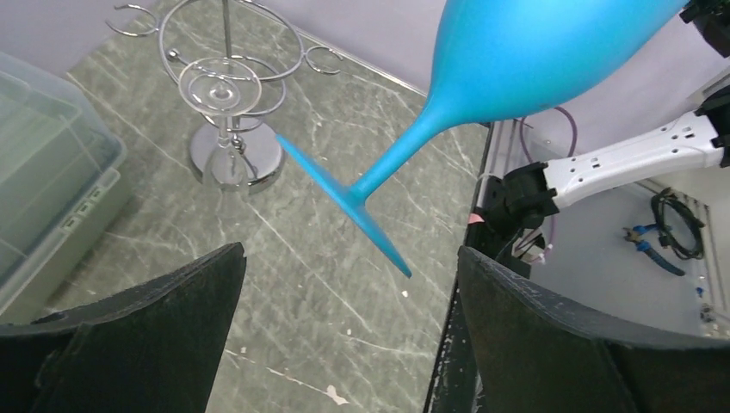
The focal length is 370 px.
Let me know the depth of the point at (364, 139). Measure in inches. 27.2 in
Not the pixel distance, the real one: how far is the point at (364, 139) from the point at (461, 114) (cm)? 55.3 cm
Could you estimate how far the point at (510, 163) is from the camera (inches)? 30.2 in
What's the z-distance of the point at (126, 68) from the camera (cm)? 61.8 cm
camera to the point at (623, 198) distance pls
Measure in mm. 817 mm
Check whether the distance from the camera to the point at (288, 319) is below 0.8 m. yep
